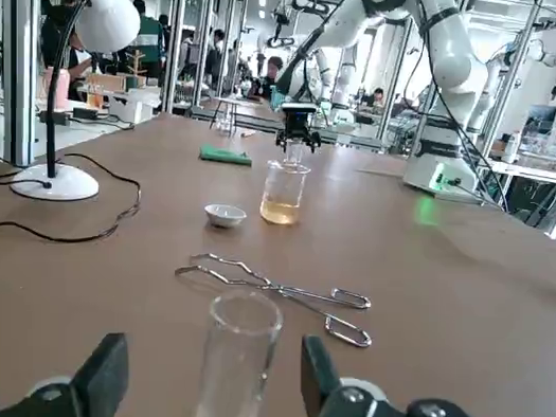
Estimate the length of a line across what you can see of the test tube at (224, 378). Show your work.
Actual size ≈ 1.7 cm
Edges: (202, 374), (263, 385)
Size in pixels = √((263 - 202)² + (385 - 374)²) = 62 px
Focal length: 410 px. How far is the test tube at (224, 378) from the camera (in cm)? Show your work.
Distance = focal length · actual size / size in pixels = 410 · 1.7 / 62 = 11.2 cm
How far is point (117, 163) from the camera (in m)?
0.933
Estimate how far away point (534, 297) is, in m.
0.597
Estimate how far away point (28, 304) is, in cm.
38.3
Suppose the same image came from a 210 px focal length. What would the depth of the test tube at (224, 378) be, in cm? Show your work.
Distance = focal length · actual size / size in pixels = 210 · 1.7 / 62 = 5.8 cm
